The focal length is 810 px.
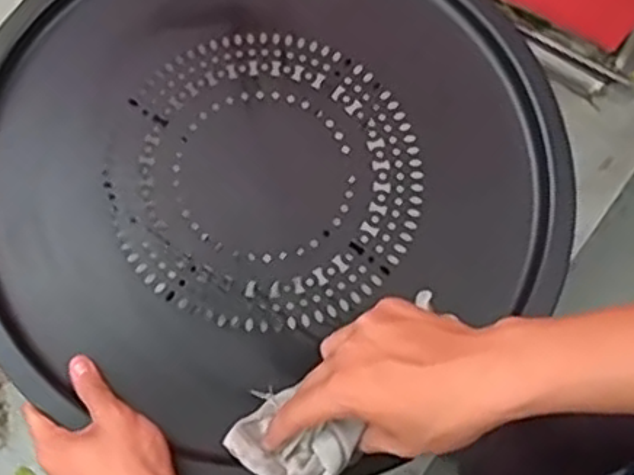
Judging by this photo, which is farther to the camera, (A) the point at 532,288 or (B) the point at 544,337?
(A) the point at 532,288

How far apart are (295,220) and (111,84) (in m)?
0.18

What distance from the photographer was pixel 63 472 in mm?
499

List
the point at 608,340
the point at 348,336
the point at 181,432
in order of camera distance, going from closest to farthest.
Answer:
the point at 608,340, the point at 348,336, the point at 181,432

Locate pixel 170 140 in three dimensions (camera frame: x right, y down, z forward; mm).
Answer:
(-111, -74, 611)

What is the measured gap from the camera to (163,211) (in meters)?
0.59

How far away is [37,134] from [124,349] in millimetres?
174

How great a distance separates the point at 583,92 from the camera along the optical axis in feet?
4.02

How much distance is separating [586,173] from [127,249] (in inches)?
32.84

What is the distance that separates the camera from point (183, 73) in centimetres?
62.9

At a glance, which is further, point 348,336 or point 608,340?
point 348,336

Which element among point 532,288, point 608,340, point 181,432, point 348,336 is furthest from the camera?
point 532,288

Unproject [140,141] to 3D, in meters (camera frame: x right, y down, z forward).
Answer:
(-0.135, -0.073, 0.613)

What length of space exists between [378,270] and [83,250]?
21.5 cm

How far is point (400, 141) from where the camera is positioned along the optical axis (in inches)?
24.62

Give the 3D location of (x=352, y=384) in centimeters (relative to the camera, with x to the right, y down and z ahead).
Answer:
(1.9, 8.3, 46.0)

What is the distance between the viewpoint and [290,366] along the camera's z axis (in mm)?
565

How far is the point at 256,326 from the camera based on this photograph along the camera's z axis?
57.3 centimetres

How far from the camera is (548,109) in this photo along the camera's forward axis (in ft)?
2.04

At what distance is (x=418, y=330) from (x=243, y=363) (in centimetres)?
15.1

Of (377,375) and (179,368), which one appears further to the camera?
(179,368)

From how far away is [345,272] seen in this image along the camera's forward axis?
59.2 centimetres

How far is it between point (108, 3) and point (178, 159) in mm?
135
